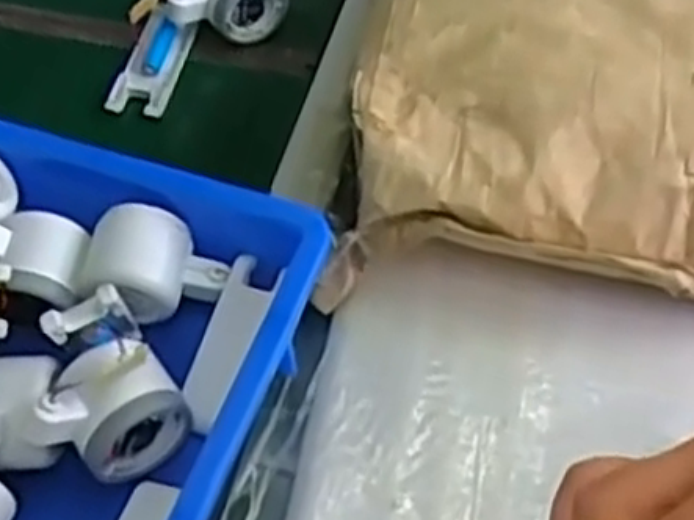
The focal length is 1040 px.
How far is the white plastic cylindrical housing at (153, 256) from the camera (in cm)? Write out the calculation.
Edge pixels: (94, 226), (220, 294)
Real size ≈ 8.2 cm
Apparent size = √((220 - 94)² + (294 - 226)²) = 143 px
Depth = focal length · real size / apparent size = 1040 · 8.2 / 143 = 59.6 cm
